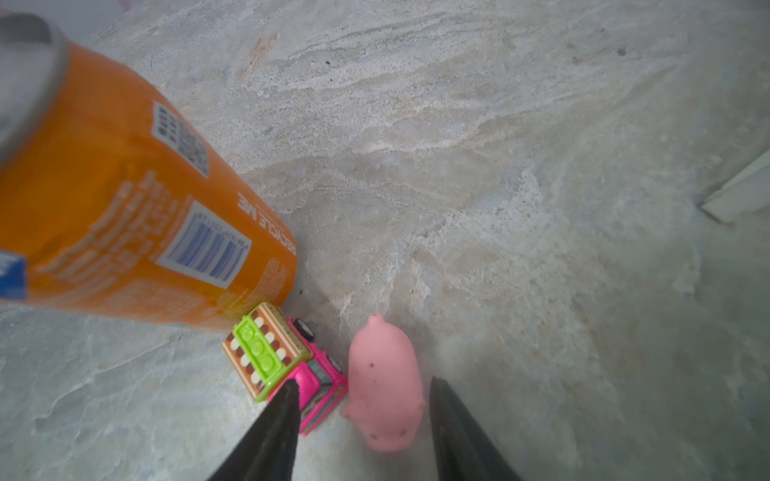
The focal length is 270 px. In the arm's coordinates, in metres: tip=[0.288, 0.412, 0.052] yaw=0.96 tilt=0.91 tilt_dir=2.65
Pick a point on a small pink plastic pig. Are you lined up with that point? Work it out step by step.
Small pink plastic pig: pixel (375, 361)
Spot straight below the gripper: (365, 392)
Gap right in the image ≈ 0.005 m
Gap up in the image ≈ 0.009 m
Image right, in the arm's axes = (cos(yaw), sin(yaw)) = (cos(0.96), sin(0.96)) = (0.574, 0.819)
Image up, in the arm's axes = (-sin(yaw), cos(yaw)) = (-0.819, 0.574)
Move = gap right × image right + gap up × image up = 0.005 × (0.574, 0.819) + 0.009 × (-0.819, 0.574) = (-0.005, 0.009) m
Goal = tip + move = (0.288, 0.412) + (-0.005, 0.009) = (0.283, 0.421) m
Length of the move = √((-0.005)² + 0.009²) = 0.010 m
Lined up (within 0.02 m)? 0.010 < 0.02, so yes
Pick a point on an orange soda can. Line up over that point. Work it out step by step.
Orange soda can: pixel (137, 233)
Spot straight below the gripper: (365, 392)
Gap right in the image ≈ -0.047 m
Gap up in the image ≈ 0.036 m
Image right, in the arm's axes = (cos(yaw), sin(yaw)) = (cos(0.96), sin(0.96)) = (0.574, 0.819)
Image up, in the arm's axes = (-sin(yaw), cos(yaw)) = (-0.819, 0.574)
Move = gap right × image right + gap up × image up = -0.047 × (0.574, 0.819) + 0.036 × (-0.819, 0.574) = (-0.056, -0.018) m
Goal = tip + move = (0.288, 0.412) + (-0.056, -0.018) = (0.232, 0.394) m
Length of the move = √((-0.056)² + (-0.018)²) = 0.059 m
Already lined up (within 0.02 m)? 0.059 ≥ 0.02, so no
